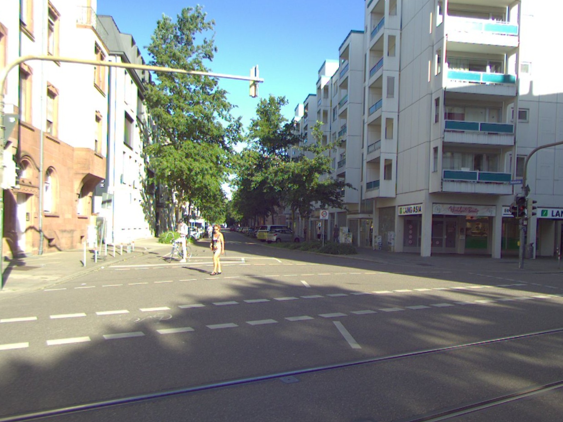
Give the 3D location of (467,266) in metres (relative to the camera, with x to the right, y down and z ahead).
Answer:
(8.16, 2.37, 19.67)

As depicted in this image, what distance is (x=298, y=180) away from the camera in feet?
114

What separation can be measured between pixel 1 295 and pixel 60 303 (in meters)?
2.20

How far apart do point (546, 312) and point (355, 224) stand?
3138 centimetres

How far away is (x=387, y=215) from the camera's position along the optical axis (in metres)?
33.0

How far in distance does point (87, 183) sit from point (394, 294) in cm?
2172

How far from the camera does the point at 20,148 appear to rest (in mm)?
17772

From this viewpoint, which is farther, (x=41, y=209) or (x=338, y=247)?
(x=338, y=247)

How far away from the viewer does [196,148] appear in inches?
1579

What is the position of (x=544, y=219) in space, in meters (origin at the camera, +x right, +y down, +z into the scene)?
(19.29, 0.61, 32.97)

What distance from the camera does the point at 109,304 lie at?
7.95 m

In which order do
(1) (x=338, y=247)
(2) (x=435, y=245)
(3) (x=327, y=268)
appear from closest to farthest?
1. (3) (x=327, y=268)
2. (1) (x=338, y=247)
3. (2) (x=435, y=245)

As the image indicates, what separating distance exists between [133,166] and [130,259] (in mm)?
23396

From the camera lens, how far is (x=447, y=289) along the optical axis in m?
10.7

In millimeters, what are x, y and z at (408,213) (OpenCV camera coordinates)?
(8975, 167, 31590)

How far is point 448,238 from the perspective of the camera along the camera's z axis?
31965 mm

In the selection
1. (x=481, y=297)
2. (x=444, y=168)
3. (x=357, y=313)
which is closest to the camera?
(x=357, y=313)

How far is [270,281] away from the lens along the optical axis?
1133 centimetres

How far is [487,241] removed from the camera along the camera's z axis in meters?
32.3

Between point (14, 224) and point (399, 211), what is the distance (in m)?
23.4

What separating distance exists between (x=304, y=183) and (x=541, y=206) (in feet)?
52.5

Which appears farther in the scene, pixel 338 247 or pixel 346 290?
pixel 338 247

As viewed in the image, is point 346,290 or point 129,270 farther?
point 129,270
